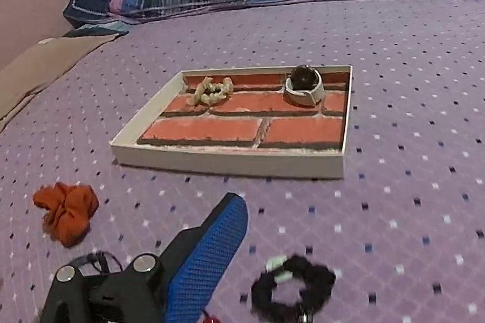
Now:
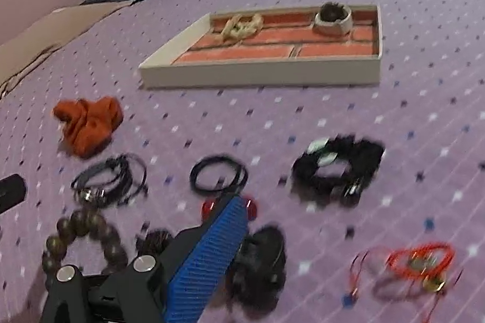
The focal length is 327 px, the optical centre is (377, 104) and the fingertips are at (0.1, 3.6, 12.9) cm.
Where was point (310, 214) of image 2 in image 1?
out of view
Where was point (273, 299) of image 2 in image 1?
out of view
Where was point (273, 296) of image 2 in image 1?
out of view
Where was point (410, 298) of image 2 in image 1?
out of view
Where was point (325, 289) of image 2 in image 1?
out of view
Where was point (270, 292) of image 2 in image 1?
out of view
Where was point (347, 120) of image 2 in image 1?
[307, 228]
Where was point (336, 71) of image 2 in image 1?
[299, 165]
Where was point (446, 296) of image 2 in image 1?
out of view
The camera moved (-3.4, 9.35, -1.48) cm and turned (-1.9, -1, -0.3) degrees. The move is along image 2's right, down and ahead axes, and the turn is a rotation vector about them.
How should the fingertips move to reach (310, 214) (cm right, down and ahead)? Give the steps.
In image 1: out of view, so can't triangulate
Depth: about 21.6 cm
Right of the camera: about -4.7 cm
Down from the camera: about 7.7 cm
Offset = (right, down, depth) - fingertips = (-4.7, 7.7, 21.6) - (0.1, 3.6, 12.9) = (-4.8, 4.1, 8.7) cm
Is that point where the fingertips would close? no
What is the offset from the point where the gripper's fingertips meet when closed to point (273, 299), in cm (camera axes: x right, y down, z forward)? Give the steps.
In image 1: out of view, so can't triangulate
Depth: about 15.2 cm
Right of the camera: about -5.8 cm
Down from the camera: about 10.9 cm
Offset = (right, down, depth) - fingertips = (-5.8, 10.9, 15.2) - (0.1, 3.6, 12.9) = (-5.9, 7.3, 2.3) cm
Is that point where the fingertips would close? no
